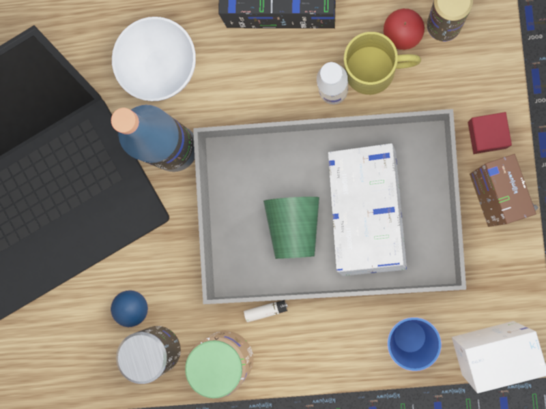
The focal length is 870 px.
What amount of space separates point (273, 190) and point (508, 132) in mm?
361

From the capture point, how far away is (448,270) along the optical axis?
1.317 metres

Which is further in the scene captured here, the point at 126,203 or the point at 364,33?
the point at 126,203

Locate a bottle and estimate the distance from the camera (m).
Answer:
(332, 83), 1.215 m

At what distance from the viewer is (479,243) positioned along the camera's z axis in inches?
51.87

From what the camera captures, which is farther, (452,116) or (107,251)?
(107,251)

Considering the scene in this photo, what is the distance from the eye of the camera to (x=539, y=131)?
2.218m

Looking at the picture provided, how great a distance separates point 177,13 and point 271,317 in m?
0.500

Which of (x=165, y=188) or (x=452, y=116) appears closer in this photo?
(x=452, y=116)

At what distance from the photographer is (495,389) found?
219.7cm

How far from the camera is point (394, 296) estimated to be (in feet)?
4.348

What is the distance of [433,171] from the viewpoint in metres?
1.326

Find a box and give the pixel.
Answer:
[366, 210]

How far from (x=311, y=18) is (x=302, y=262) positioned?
0.368 m

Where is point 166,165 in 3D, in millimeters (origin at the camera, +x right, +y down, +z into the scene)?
(-155, -56, 1275)

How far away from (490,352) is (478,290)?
0.180 meters

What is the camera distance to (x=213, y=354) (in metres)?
1.223

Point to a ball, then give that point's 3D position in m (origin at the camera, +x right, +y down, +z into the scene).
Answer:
(129,308), at (-0.215, 0.156, 1.306)

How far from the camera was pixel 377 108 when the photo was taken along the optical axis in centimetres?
134.2

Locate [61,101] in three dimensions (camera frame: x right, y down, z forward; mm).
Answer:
(-323, -158, 1333)
